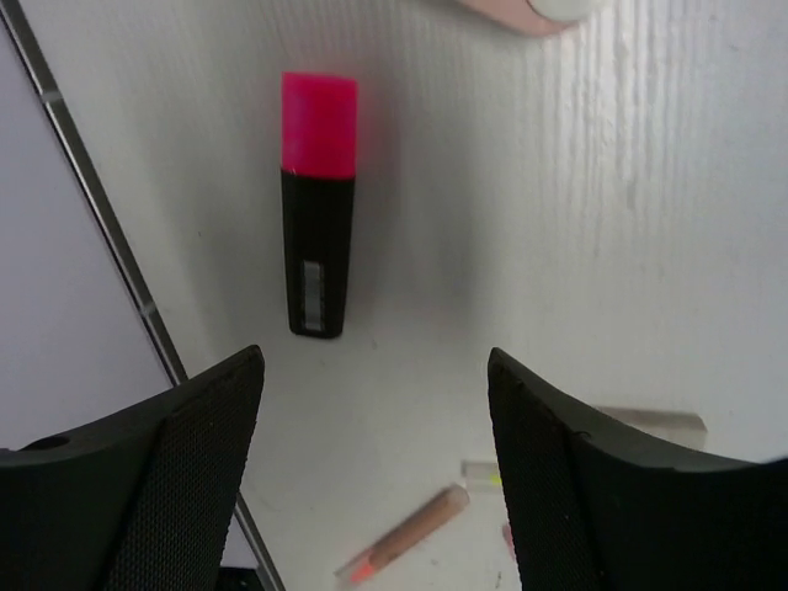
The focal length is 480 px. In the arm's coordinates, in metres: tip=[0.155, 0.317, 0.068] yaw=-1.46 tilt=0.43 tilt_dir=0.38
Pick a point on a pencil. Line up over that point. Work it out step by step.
Pencil: at (405, 536)
Spot straight below the gripper: (397, 277)
Gap right in the picture ≈ 0.005 m
Gap up in the picture ≈ -0.160 m
Picture right, in the arm's axes = (cos(yaw), sin(yaw)) = (cos(-1.46), sin(-1.46)) = (0.111, -0.994)
Picture up, in the arm's axes = (-sin(yaw), cos(yaw)) = (0.994, 0.111)
Move = gap right · picture right + gap up · picture up = 0.005 · (0.111, -0.994) + (-0.160) · (0.994, 0.111) = (-0.158, -0.023) m
Goal = tip + move = (0.155, 0.317) + (-0.158, -0.023) = (-0.003, 0.294) m
Distance to move = √((-0.158)² + (-0.023)²) = 0.160 m
Already lined up (within 0.02 m)? 0.160 ≥ 0.02, so no
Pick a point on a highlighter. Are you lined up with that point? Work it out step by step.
Highlighter: at (317, 203)
Spot straight below the gripper: (397, 277)
Gap right in the picture ≈ -0.027 m
Gap up in the picture ≈ 0.034 m
Picture right, in the arm's axes = (cos(yaw), sin(yaw)) = (cos(-1.46), sin(-1.46)) = (0.111, -0.994)
Picture up, in the arm's axes = (-sin(yaw), cos(yaw)) = (0.994, 0.111)
Move = gap right · picture right + gap up · picture up = -0.027 · (0.111, -0.994) + 0.034 · (0.994, 0.111) = (0.031, 0.031) m
Goal = tip + move = (0.155, 0.317) + (0.031, 0.031) = (0.186, 0.348) m
Distance to move = √(0.031² + 0.031²) = 0.044 m
Lined up (within 0.02 m)? 0.044 ≥ 0.02, so no
